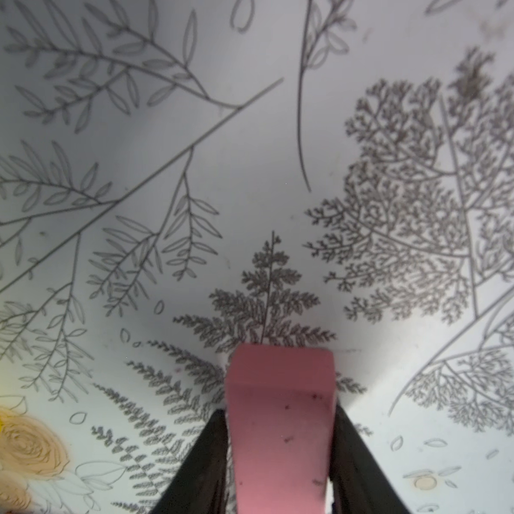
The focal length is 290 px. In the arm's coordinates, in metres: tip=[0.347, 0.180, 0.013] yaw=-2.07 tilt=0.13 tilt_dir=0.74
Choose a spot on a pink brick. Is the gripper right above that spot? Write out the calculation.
Pink brick: at (280, 391)
Where the gripper would land: (277, 423)
Error right in the picture ≈ 0.001 m
Error up in the picture ≈ 0.022 m
Picture right, in the arm's axes = (cos(yaw), sin(yaw)) = (cos(-2.07), sin(-2.07)) = (-0.479, -0.878)
Picture up, in the arm's axes = (-sin(yaw), cos(yaw)) = (0.878, -0.479)
Move = error right × picture right + error up × picture up = 0.001 × (-0.479, -0.878) + 0.022 × (0.878, -0.479) = (0.019, -0.011) m
New position = tip + move = (0.347, 0.180) + (0.019, -0.011) = (0.366, 0.169) m
Length of the move = √(0.019² + (-0.011)²) = 0.022 m
Lined up (within 0.02 m)? 0.022 ≥ 0.02, so no
